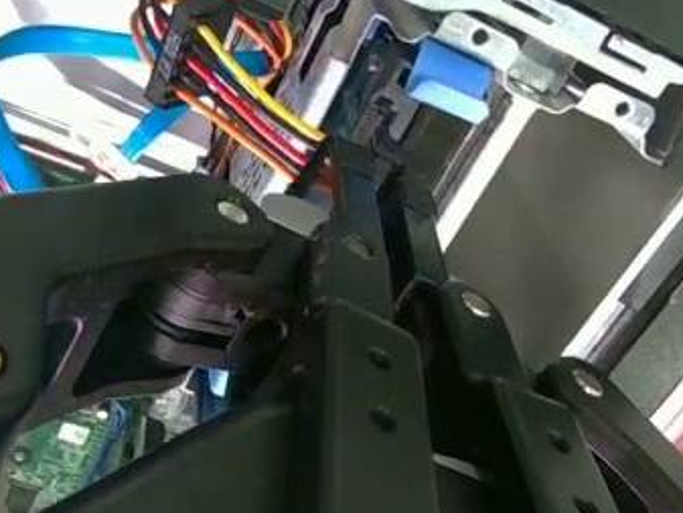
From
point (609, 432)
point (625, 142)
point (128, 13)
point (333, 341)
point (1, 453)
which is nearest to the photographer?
point (1, 453)

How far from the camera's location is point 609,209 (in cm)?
22.3

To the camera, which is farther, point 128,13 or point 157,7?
point 128,13

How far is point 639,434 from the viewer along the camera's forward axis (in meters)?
0.113

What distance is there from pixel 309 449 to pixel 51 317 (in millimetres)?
29

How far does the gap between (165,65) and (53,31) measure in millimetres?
40

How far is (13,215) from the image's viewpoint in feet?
0.278

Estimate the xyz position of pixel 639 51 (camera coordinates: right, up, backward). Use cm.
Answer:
(5.7, 3.9, -15.4)

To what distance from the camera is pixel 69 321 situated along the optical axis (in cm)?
8.7

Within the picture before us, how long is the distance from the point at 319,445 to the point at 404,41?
109 millimetres

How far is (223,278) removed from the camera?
106 mm

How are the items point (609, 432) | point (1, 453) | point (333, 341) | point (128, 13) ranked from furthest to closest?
point (128, 13)
point (609, 432)
point (333, 341)
point (1, 453)

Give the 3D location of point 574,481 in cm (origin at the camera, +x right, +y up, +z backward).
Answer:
(2.5, -2.5, -8.9)

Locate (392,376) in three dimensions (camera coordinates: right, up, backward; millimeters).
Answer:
(6, -13, -90)

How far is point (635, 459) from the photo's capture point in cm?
11.0

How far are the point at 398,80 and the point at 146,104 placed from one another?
7.16 inches

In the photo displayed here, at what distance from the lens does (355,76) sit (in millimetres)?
174

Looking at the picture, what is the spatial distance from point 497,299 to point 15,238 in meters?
0.209

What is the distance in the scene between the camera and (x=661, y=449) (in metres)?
0.112

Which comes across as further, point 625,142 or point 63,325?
point 625,142

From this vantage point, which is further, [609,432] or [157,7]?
[157,7]

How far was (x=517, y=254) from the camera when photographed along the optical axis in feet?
0.884

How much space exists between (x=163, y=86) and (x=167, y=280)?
3.02 inches
